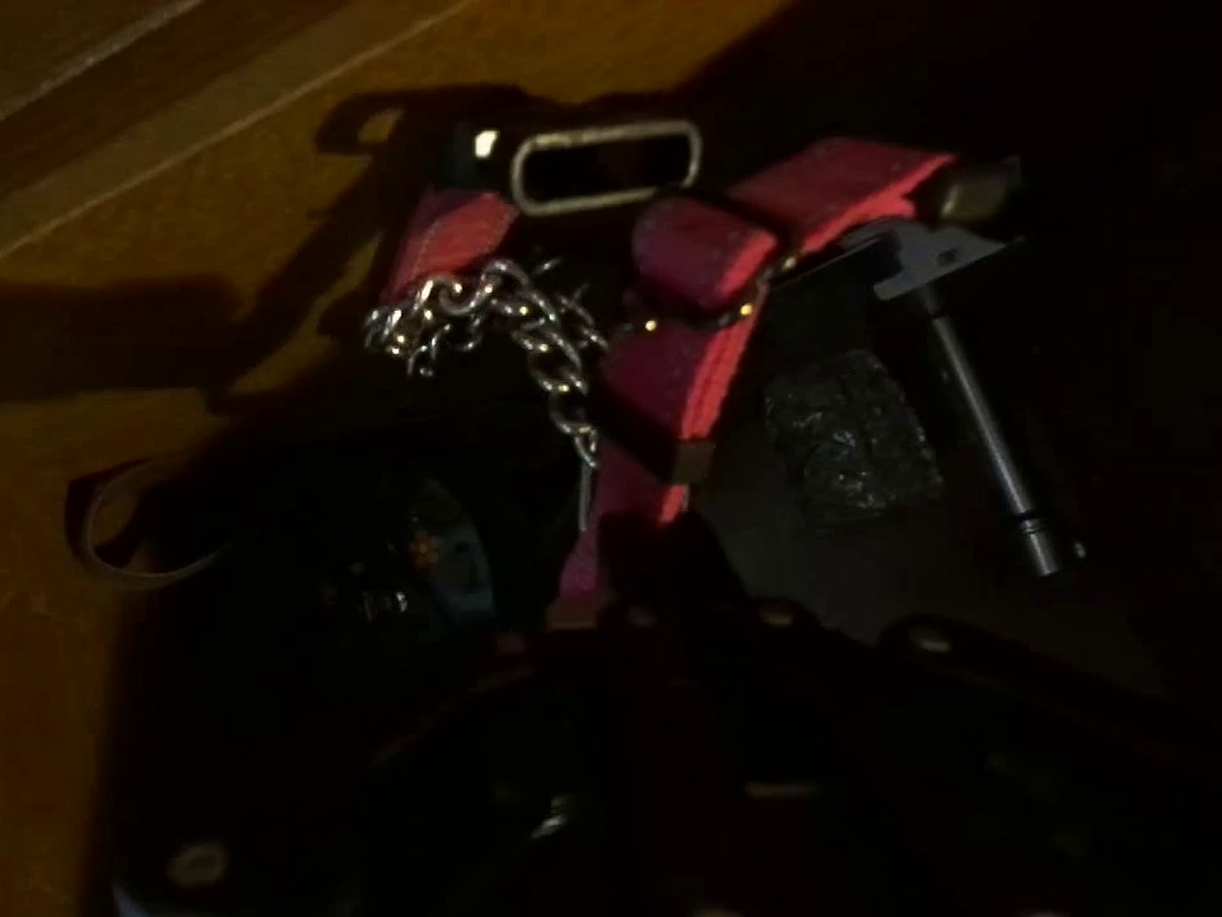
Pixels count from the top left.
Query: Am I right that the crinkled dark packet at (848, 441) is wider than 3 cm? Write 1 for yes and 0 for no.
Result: 1
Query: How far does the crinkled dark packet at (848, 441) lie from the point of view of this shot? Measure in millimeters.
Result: The depth is 440 mm.
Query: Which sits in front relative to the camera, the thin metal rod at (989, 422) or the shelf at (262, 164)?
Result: The shelf is closer to the camera.
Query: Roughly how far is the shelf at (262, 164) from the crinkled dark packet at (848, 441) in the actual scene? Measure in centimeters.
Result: They're about 33.7 cm apart.
